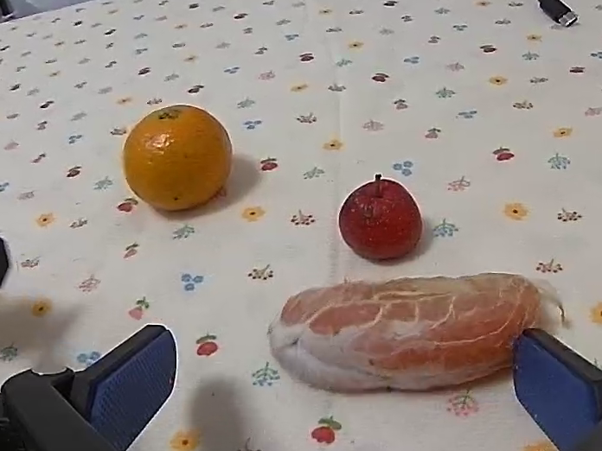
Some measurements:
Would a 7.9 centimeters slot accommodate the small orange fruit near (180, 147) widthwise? Yes
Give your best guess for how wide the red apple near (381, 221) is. 2.4 centimeters
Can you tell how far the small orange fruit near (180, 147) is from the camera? 21.7 centimeters
